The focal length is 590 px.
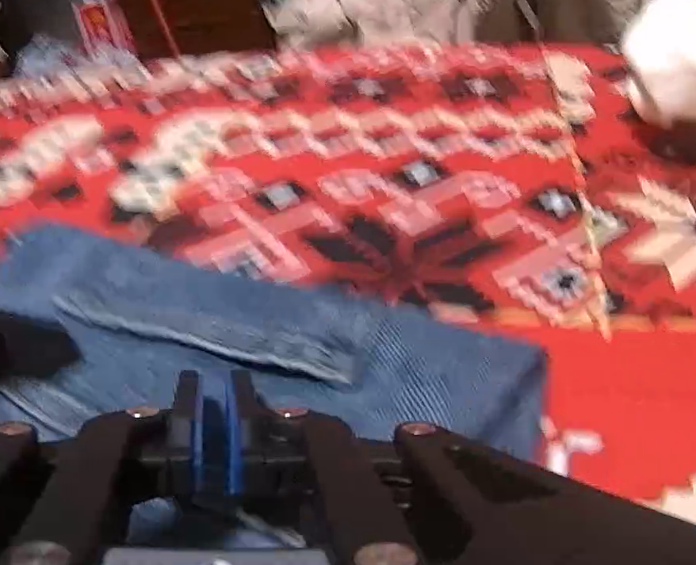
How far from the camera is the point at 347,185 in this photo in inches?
12.46

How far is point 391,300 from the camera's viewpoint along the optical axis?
0.792 ft

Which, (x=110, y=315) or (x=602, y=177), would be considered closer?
(x=110, y=315)

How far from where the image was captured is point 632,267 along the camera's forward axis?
23.7cm

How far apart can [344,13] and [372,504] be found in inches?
31.95

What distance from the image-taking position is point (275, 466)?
0.093m

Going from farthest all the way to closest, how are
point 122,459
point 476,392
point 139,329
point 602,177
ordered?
point 602,177 > point 139,329 > point 476,392 > point 122,459

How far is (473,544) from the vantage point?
0.204 feet

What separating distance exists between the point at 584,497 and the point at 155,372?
0.143 metres

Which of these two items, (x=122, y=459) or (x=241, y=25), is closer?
(x=122, y=459)

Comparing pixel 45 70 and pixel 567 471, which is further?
pixel 45 70

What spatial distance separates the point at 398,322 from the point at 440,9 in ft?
2.178

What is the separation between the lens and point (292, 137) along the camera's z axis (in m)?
0.370

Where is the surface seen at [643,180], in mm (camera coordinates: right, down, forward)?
(162, -50, 285)

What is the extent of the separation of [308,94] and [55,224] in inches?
9.10

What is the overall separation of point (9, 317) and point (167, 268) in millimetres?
68

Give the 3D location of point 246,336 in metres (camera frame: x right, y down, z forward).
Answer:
(-0.032, 0.017, 0.187)

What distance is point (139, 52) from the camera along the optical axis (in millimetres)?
1708

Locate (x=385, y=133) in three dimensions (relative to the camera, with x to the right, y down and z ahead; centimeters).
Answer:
(2.5, -9.2, 36.0)

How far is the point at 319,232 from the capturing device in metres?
0.286

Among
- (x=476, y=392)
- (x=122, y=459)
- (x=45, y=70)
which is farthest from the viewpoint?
(x=45, y=70)

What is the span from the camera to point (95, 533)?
0.195 ft

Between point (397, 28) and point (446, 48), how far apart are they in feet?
1.066
